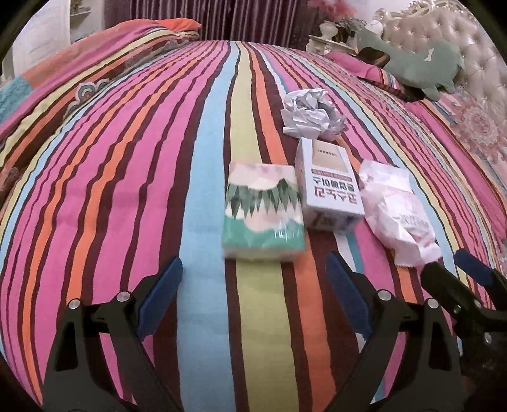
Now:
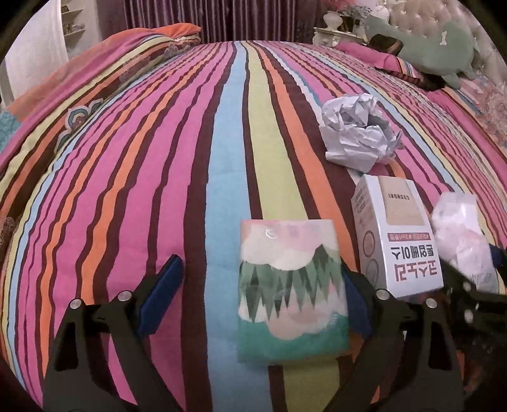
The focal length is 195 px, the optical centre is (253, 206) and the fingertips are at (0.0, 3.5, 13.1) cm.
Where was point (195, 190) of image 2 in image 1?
[186, 144]
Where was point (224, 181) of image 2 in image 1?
[207, 141]
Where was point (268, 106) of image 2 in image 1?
[247, 96]
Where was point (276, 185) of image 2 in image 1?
[243, 145]
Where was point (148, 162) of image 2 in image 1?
[152, 126]
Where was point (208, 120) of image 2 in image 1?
[200, 102]
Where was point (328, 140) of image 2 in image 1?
[285, 119]
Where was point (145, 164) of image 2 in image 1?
[150, 126]
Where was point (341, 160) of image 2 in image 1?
[294, 133]
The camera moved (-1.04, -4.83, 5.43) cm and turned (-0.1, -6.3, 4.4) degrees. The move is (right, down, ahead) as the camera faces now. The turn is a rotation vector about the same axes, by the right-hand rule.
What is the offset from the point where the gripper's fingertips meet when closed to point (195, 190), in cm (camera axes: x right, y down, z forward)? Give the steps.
Same point in image 1: (186, 144)
Lens distortion: too large to triangulate
Depth by eye ≈ 13.8 cm
Right of the camera ≈ -4.3 cm
Down from the camera ≈ -1.2 cm
From the fingertips = (right, down, depth) - fingertips = (-4.3, -1.2, 13.8) - (0.0, 3.5, 13.1) = (-4.3, -4.7, 0.7) cm
Between the fingers? no
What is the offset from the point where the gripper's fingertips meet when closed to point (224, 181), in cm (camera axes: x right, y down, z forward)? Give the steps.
Same point in image 1: (207, 141)
Lens distortion: too large to triangulate
Depth by eye ≈ 14.3 cm
Right of the camera = (x - centre x) × depth / focal length = (224 - 253) × 14.3 / 195 = -2.1 cm
Down from the camera = (y - centre y) × depth / focal length = (181 - 206) × 14.3 / 195 = -1.8 cm
From the fingertips = (right, down, depth) - fingertips = (-2.1, -1.8, 14.3) - (0.0, 3.5, 13.1) = (-2.1, -5.3, 1.2) cm
Between the fingers? no
